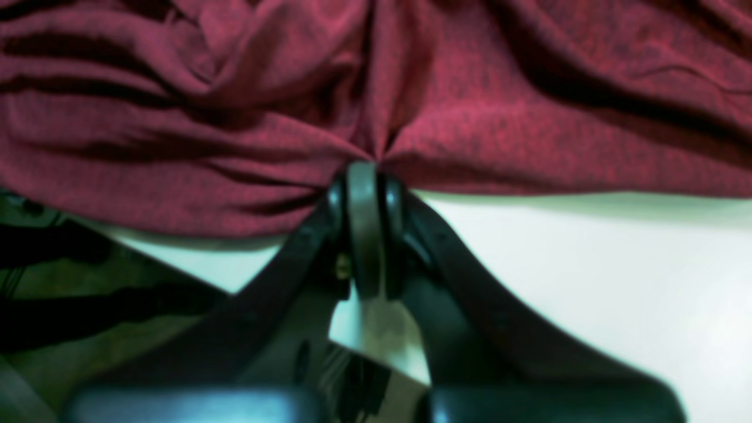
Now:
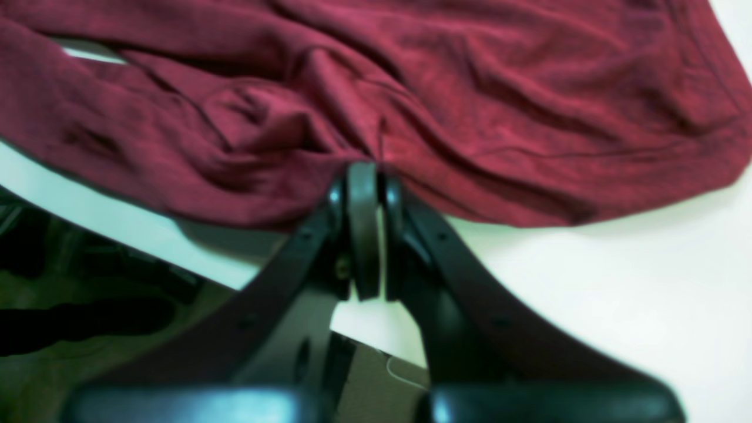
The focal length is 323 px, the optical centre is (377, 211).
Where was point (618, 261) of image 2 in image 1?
out of view
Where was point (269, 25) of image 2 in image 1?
out of view
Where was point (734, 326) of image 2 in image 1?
out of view
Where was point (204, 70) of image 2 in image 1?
out of view
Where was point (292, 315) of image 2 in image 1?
on the gripper
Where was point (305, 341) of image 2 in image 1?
on the gripper
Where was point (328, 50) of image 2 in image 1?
out of view
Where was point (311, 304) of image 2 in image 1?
on the gripper
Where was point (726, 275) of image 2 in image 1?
out of view
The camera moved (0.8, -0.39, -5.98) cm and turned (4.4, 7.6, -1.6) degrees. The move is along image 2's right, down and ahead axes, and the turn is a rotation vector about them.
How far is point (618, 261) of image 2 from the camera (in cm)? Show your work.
Match in image 1: out of view, so can't triangulate
Estimated depth ≈ 15.6 cm
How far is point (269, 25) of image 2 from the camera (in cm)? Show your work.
Match in image 1: out of view, so can't triangulate
Estimated depth ≈ 17.1 cm
